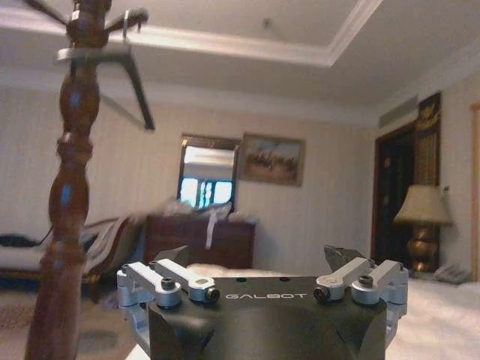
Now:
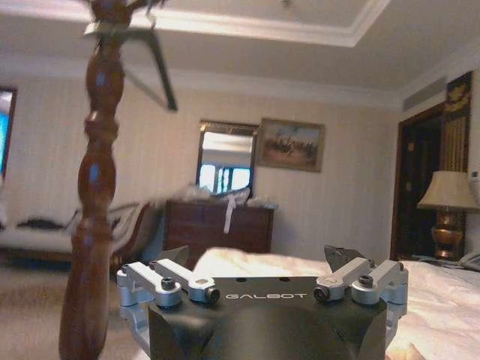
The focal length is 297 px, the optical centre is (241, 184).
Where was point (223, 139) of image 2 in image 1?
[204, 153]
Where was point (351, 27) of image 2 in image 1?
[329, 47]
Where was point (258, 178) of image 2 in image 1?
[240, 192]
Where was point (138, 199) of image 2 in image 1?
[117, 214]
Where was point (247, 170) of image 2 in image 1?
[230, 184]
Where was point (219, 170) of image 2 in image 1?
[201, 184]
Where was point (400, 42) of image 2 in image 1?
[375, 63]
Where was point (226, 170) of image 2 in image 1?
[209, 184]
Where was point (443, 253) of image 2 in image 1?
[420, 266]
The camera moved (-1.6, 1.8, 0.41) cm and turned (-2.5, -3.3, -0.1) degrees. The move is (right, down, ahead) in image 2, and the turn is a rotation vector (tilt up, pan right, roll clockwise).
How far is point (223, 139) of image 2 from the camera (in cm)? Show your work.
Match in image 1: (204, 153)
Lens distortion: small
Without the rotation = (204, 153) rotated by (2.5, 3.3, 0.1) degrees = (221, 140)
Parallax in x = 221 - 223 = -2 px, too small to triangulate
Estimated depth: about 370.4 cm
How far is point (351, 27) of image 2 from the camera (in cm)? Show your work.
Match in image 1: (329, 47)
Lens distortion: small
Without the rotation = (329, 47) rotated by (2.5, 3.3, 0.1) degrees = (350, 28)
Parallax in x = 350 - 351 = -1 px, too small to triangulate
Estimated depth: about 272.1 cm
